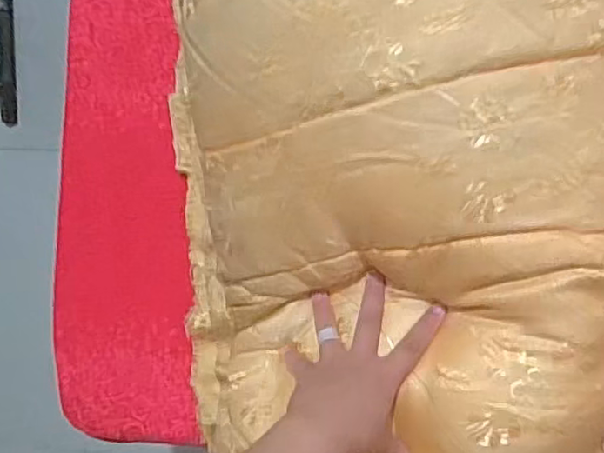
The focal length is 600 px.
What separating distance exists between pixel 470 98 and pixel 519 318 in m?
0.166

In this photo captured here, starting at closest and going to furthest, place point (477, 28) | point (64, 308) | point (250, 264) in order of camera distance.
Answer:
1. point (477, 28)
2. point (250, 264)
3. point (64, 308)

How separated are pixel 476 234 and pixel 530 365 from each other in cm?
10.7

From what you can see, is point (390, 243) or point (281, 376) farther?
point (281, 376)

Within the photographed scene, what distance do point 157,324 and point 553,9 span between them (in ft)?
1.667

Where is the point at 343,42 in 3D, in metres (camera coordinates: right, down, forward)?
(0.030, -0.129, 0.418)

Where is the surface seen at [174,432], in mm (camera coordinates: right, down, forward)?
(-138, 227, 660)

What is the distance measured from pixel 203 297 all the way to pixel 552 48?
1.353 feet

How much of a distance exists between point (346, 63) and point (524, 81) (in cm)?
12.4

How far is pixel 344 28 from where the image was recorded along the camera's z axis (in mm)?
417

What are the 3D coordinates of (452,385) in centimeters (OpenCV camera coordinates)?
(11.7, 12.3, 45.0)

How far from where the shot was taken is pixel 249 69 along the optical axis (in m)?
0.441

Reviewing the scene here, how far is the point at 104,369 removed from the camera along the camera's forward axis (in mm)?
679

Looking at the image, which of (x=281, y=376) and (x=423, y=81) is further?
(x=281, y=376)

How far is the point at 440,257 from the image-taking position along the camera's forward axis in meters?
0.446

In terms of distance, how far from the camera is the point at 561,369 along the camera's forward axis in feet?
1.390

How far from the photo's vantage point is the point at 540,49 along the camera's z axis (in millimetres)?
402

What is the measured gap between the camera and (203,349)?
63.6cm

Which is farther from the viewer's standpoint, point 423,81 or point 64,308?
point 64,308

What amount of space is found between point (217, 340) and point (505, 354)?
310mm

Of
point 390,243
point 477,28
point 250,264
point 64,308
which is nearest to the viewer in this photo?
point 477,28

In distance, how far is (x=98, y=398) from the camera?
0.673 metres

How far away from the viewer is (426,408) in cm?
46.6
